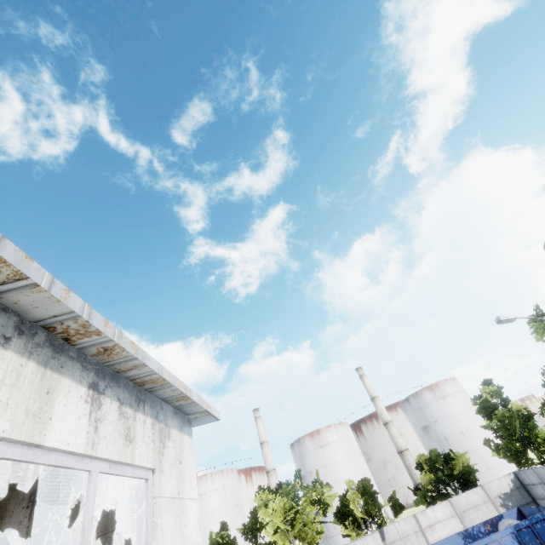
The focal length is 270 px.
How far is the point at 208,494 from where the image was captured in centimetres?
4906

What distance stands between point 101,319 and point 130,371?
1040 mm

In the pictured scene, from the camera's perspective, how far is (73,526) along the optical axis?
14.5ft

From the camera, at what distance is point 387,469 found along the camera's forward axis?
77.2m

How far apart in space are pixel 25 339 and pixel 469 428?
64.9m

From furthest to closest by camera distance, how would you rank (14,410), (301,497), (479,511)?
1. (301,497)
2. (479,511)
3. (14,410)

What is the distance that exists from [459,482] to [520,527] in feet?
34.9

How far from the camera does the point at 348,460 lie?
49.1 metres

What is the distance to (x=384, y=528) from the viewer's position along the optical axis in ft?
69.9

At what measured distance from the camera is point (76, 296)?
2664 mm

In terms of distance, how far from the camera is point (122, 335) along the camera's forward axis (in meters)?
3.23

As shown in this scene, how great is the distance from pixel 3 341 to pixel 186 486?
3.58 meters

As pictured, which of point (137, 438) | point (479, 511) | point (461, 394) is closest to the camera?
point (137, 438)

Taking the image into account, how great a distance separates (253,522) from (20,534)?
2736cm

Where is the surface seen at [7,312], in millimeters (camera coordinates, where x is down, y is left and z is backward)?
(342, 2293, -2355)

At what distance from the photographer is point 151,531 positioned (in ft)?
10.7

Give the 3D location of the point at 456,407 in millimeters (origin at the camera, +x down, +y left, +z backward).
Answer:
(25091, -34114, -50656)

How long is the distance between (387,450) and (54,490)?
9587cm

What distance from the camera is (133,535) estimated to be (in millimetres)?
4230

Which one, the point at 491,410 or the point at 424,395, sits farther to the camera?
the point at 424,395

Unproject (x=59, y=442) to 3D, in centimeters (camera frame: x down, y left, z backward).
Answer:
(150, 189, -241)

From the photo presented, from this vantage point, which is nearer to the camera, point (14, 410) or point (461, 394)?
point (14, 410)

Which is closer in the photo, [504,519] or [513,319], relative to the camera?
[513,319]
